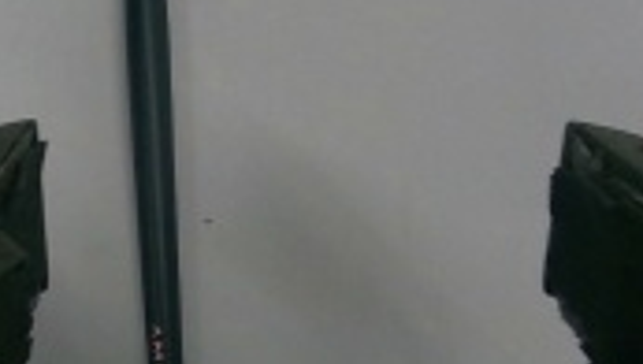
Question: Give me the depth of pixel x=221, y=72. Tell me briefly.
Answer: From the viewpoint of this photo, pixel x=221, y=72 is 15.5 cm away.

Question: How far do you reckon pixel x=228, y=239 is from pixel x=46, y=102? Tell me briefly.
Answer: The Euclidean distance from pixel x=228, y=239 to pixel x=46, y=102 measures 4.3 cm.

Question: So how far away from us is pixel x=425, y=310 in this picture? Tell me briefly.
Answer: Looking through the camera, pixel x=425, y=310 is about 15.7 cm away.

